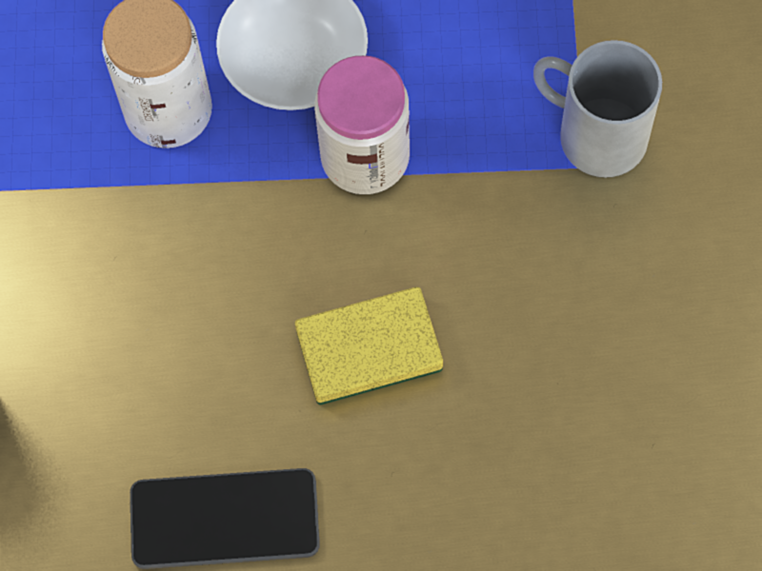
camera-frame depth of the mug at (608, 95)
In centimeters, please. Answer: 179
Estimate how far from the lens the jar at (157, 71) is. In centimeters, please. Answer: 165
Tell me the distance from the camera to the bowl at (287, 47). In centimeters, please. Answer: 182
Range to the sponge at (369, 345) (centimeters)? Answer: 170
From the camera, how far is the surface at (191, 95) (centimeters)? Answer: 172
